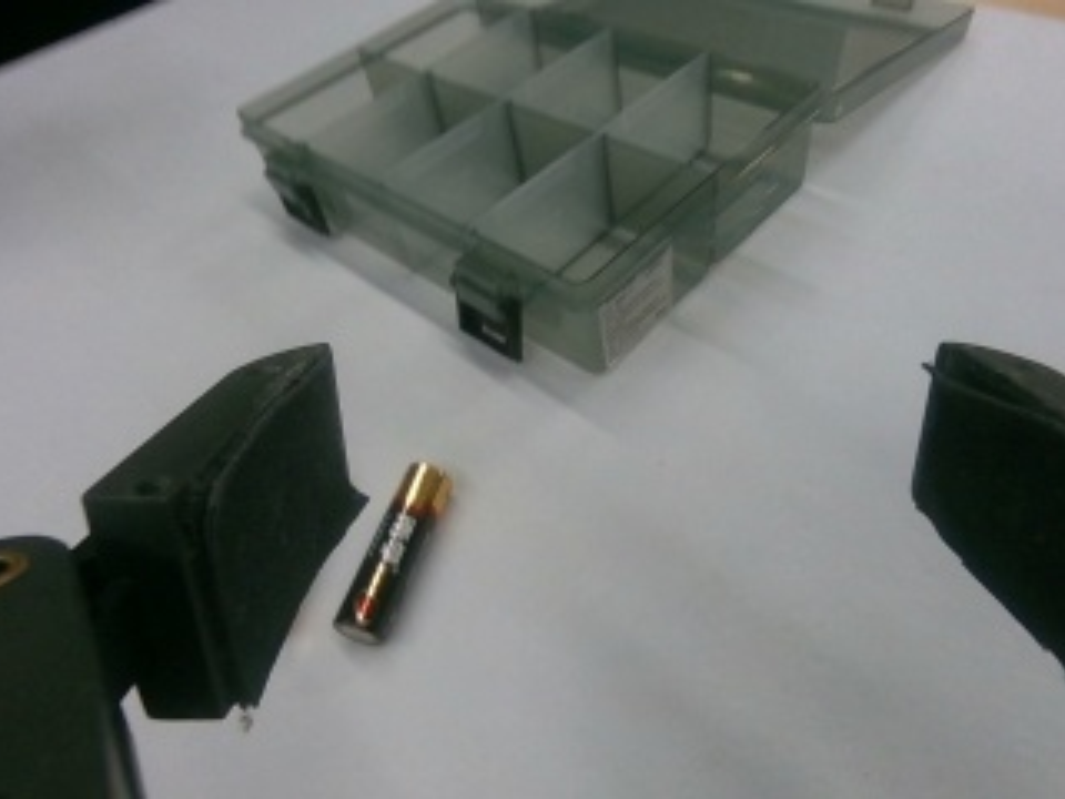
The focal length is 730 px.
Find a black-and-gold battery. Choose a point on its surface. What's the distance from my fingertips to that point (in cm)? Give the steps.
Where the fingertips would meet: at (635, 441), depth ≈ 11.2 cm
Black-and-gold battery: at (424, 491), depth ≈ 20.6 cm
Ahead = object depth - fingertip depth = 20.6 - 11.2 = 9.4 cm
Right of the fingertips ≈ -5.2 cm
Down from the fingertips ≈ 2.0 cm
Total distance = √(ahead² + right² + down²) = √(9.4² + (-5.2)² + 2.0²) = 10.9 cm
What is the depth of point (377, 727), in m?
0.175
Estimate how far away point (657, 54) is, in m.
0.292
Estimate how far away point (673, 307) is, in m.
0.252
